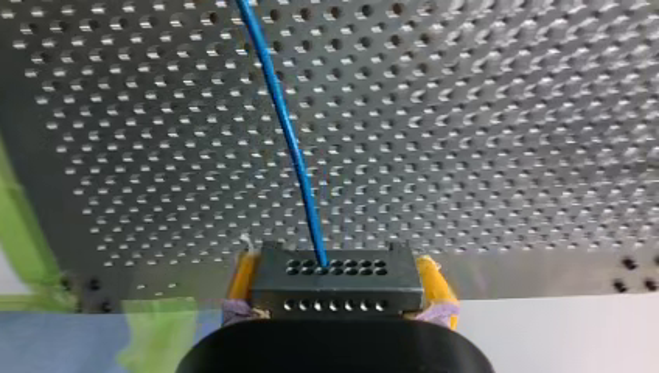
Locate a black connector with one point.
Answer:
[342, 288]

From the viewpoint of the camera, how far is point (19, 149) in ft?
1.16

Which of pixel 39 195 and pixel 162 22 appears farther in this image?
pixel 39 195

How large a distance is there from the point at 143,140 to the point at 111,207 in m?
0.07

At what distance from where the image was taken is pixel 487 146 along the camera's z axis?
1.153 ft

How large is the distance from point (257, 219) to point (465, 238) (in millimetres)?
179

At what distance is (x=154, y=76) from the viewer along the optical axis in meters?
0.32

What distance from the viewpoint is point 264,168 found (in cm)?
36.3

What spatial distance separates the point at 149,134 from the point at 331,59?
0.15m

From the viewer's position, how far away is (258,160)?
1.177ft

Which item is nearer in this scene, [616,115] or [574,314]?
[616,115]

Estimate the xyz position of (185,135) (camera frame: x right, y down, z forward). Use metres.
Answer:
(-0.108, -0.047, 0.347)

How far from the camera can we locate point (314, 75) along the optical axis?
0.32 metres

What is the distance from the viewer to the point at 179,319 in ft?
1.49

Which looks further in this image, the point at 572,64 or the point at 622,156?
the point at 622,156

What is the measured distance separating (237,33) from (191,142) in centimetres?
9.3

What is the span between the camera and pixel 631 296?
45.0 centimetres

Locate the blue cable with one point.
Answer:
(288, 132)

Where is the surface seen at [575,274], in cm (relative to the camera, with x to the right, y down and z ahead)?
(22.3, 6.8, 42.9)
